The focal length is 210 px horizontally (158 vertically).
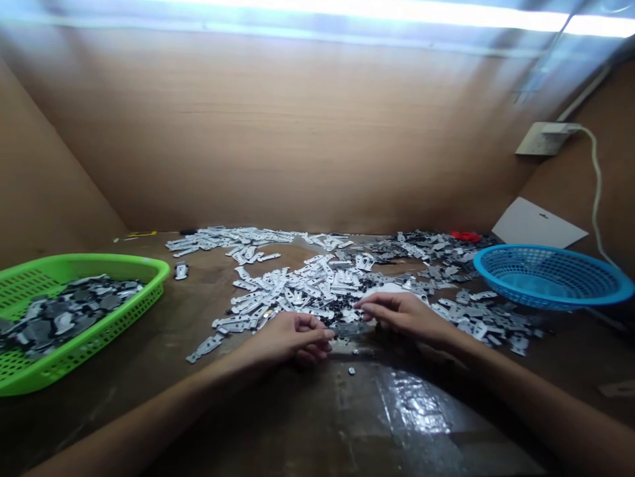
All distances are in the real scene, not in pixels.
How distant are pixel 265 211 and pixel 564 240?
0.792 m

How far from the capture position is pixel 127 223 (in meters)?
0.673

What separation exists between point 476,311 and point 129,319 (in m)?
0.616

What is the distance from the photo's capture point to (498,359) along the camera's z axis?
0.232 meters

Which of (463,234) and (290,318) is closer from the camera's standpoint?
(290,318)

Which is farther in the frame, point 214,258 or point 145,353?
point 214,258

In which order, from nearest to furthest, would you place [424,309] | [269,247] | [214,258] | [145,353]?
1. [424,309]
2. [145,353]
3. [214,258]
4. [269,247]

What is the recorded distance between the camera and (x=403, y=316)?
27.7cm

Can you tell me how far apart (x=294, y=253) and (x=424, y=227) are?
17.62 inches

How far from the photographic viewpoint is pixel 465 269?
1.665ft

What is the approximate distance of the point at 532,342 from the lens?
32.8 centimetres

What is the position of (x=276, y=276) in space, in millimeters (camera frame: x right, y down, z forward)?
(-93, 114, 486)

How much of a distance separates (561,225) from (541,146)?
0.262m

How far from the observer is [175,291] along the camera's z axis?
18.06 inches

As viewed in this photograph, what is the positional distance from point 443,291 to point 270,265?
40.8 centimetres

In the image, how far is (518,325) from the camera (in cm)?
34.0

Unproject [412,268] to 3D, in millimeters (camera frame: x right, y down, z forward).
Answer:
(246, 102, 523)

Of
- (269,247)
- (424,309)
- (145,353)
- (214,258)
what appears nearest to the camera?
(424,309)

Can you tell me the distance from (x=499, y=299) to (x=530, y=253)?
19.5cm

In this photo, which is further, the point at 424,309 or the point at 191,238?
the point at 191,238

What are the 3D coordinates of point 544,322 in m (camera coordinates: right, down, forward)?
(0.426, 0.209, 0.361)

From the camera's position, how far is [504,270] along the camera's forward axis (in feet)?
1.623

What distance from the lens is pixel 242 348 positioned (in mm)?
251
